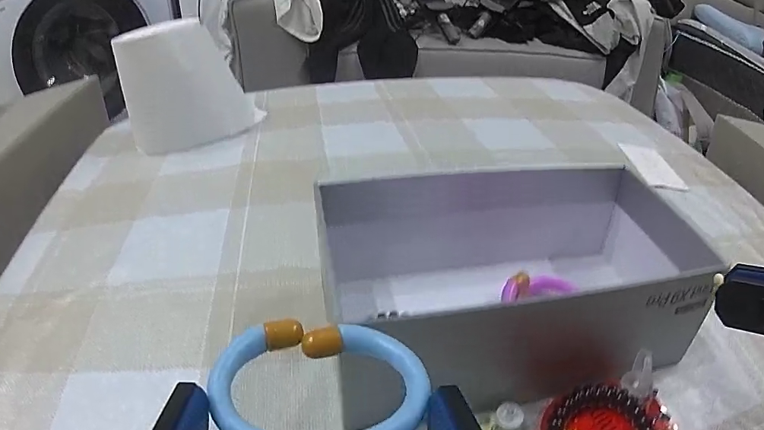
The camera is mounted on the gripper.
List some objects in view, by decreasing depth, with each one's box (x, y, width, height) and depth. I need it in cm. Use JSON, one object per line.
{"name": "white paper roll", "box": [112, 18, 152, 137], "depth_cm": 39.7}
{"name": "purple bracelet", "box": [501, 272, 75, 32], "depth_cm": 22.2}

